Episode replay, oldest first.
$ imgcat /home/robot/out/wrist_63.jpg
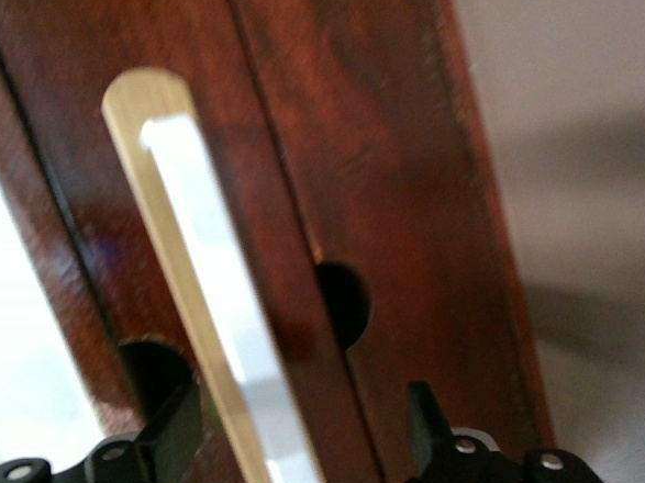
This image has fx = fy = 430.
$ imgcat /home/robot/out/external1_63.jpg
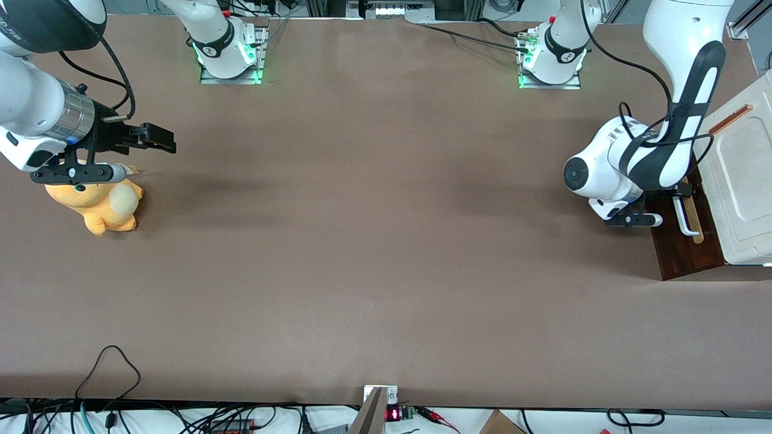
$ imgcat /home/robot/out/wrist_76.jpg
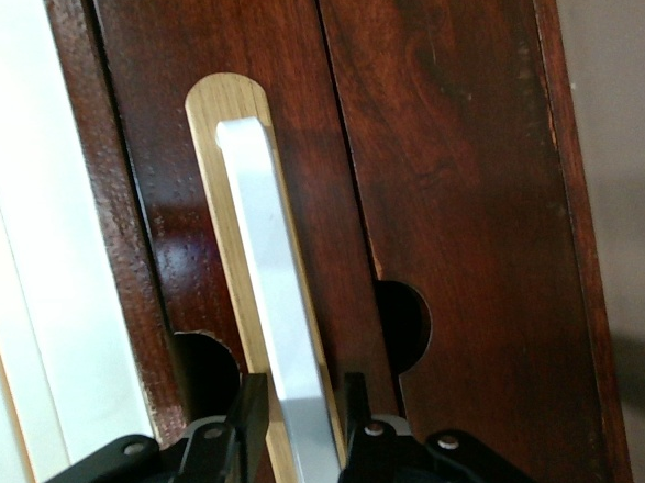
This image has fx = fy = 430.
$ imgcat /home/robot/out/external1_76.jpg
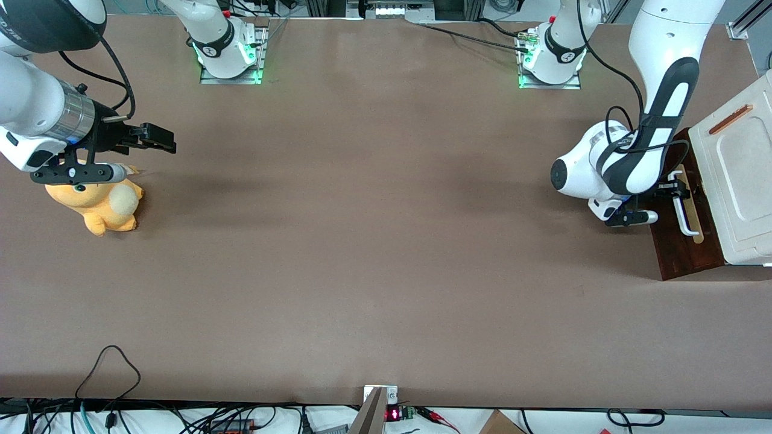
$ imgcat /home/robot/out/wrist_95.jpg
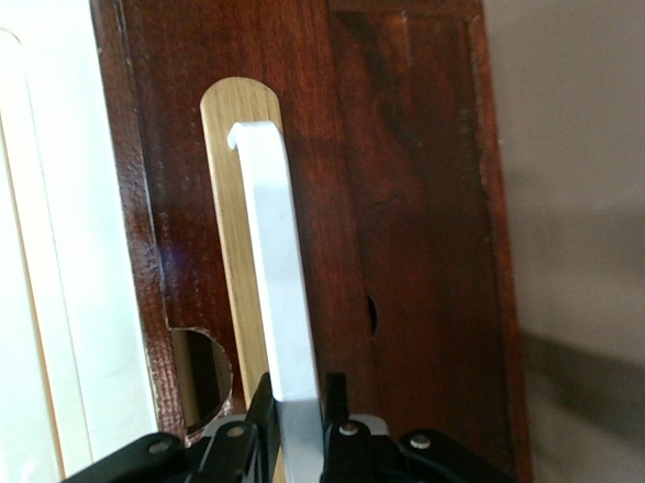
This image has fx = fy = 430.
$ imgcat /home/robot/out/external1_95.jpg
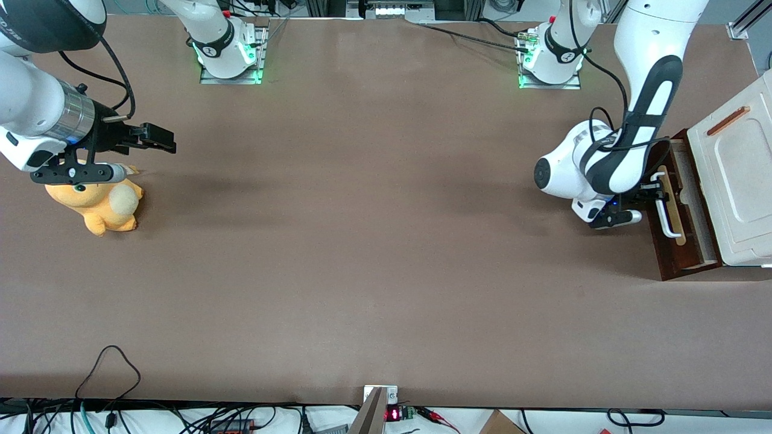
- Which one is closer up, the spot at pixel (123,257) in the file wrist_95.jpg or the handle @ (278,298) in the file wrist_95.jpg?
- The handle @ (278,298) in the file wrist_95.jpg.
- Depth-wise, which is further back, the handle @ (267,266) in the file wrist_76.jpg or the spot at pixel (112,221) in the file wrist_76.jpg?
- The spot at pixel (112,221) in the file wrist_76.jpg.
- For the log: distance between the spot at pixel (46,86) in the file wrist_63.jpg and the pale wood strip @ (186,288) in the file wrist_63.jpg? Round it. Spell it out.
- Eight centimetres.
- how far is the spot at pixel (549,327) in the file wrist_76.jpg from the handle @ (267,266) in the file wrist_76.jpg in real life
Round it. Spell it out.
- Fourteen centimetres.
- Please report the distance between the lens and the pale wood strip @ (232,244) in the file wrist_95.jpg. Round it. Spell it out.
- Sixteen centimetres.
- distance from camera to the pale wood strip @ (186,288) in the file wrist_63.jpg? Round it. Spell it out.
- Sixteen centimetres.
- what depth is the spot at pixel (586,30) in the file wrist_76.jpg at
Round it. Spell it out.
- Eighteen centimetres.
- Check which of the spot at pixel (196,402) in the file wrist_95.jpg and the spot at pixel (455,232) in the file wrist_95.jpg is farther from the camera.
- The spot at pixel (455,232) in the file wrist_95.jpg.
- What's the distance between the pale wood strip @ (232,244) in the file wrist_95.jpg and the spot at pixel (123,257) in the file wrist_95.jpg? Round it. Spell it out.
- Seven centimetres.
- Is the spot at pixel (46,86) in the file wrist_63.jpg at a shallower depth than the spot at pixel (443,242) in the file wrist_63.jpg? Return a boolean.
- True
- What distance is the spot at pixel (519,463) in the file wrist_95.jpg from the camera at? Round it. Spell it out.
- Twenty-six centimetres.
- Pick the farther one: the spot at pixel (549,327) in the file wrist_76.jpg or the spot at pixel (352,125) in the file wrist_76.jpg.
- The spot at pixel (549,327) in the file wrist_76.jpg.
